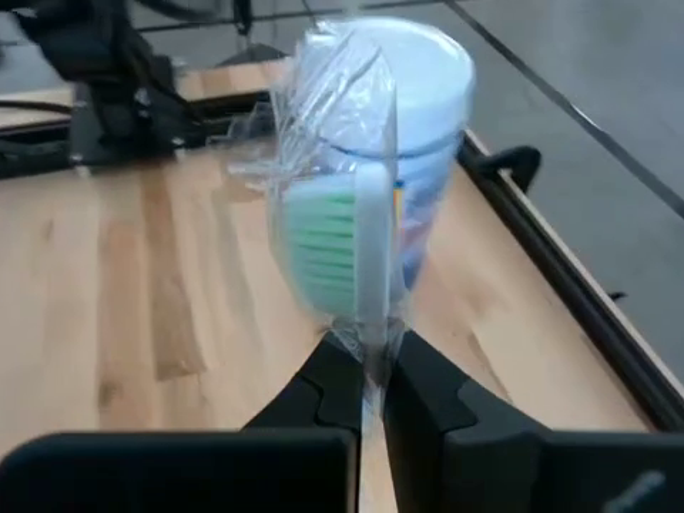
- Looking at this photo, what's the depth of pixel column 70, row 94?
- I'd say 0.585 m.
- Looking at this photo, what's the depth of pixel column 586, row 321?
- I'd say 0.408 m.
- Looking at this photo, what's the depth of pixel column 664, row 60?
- I'd say 2.606 m.
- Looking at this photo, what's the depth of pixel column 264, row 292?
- I'd say 0.419 m.
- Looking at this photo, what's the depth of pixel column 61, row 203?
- I'd say 0.476 m.
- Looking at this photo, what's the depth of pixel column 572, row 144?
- I'd say 2.063 m.
